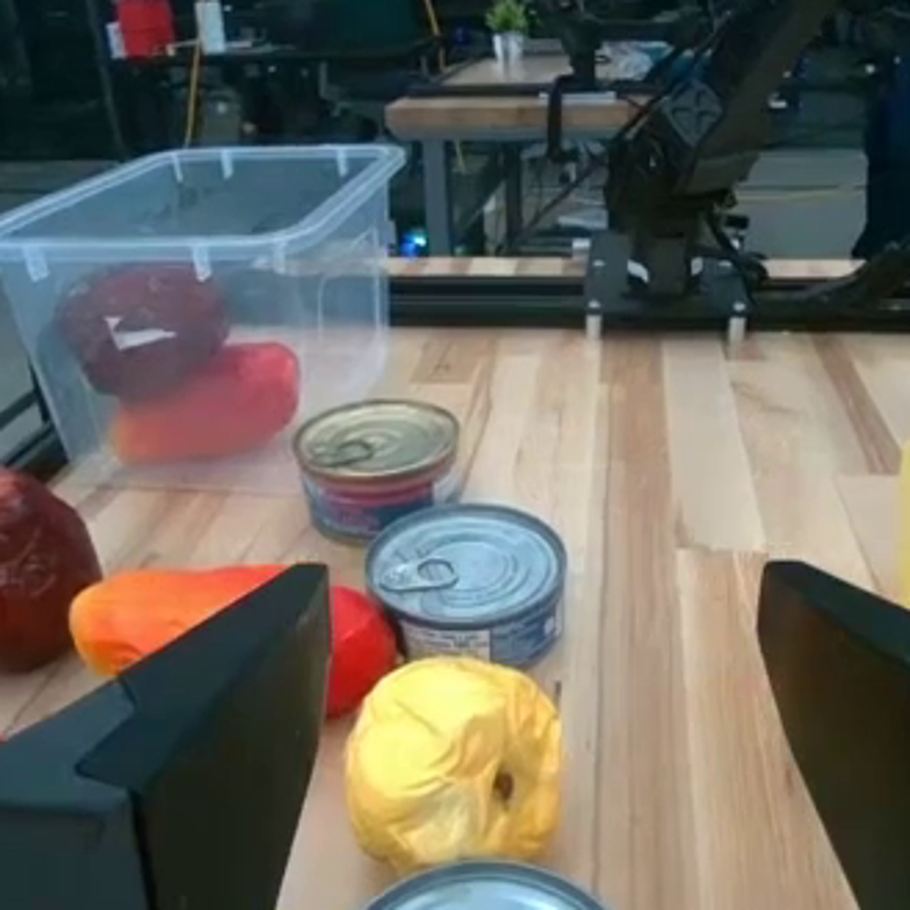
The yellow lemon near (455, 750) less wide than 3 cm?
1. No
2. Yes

1. No

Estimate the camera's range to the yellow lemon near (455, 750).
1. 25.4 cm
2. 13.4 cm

1. 25.4 cm

